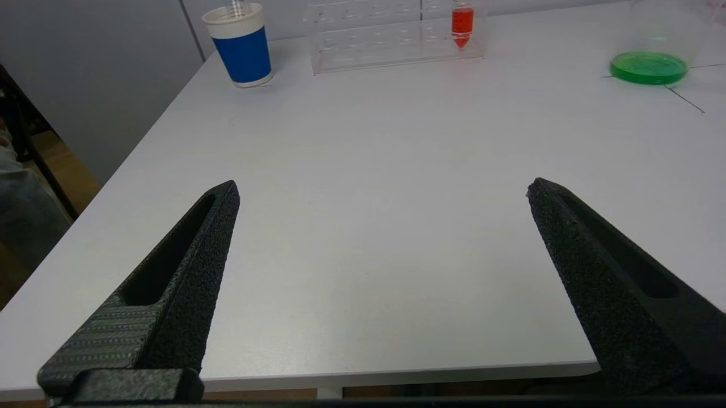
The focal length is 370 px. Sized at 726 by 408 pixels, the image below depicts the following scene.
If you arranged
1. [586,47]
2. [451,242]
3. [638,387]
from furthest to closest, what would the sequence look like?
[586,47] > [451,242] > [638,387]

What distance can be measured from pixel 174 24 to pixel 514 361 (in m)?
0.79

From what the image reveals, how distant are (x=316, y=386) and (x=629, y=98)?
17.01 inches

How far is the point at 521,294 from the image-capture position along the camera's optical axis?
23.9 centimetres

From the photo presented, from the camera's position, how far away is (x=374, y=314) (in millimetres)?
241

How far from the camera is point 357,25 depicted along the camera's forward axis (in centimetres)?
65.2

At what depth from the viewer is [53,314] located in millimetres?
272

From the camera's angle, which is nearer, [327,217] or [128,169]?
[327,217]

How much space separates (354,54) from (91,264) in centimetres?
41.7

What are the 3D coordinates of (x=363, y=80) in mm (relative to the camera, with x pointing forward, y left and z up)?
(506, -6, 168)

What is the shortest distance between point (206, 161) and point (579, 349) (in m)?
0.37

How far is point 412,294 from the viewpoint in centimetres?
24.8

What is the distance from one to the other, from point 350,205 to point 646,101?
0.34 metres

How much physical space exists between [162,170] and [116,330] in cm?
37.4

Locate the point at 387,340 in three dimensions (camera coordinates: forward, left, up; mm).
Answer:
(226, -18, -86)

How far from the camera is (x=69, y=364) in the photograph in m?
0.06

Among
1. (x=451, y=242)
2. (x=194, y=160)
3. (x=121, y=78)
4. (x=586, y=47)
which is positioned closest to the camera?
(x=451, y=242)

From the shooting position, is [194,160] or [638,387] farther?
[194,160]

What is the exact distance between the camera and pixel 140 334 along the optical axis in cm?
6.8

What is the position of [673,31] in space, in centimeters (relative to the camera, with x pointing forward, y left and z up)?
(40.6, -35.1, 19.0)

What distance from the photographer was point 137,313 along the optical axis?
0.07 m

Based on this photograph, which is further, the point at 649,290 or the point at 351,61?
the point at 351,61

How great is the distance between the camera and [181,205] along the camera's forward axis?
0.35m
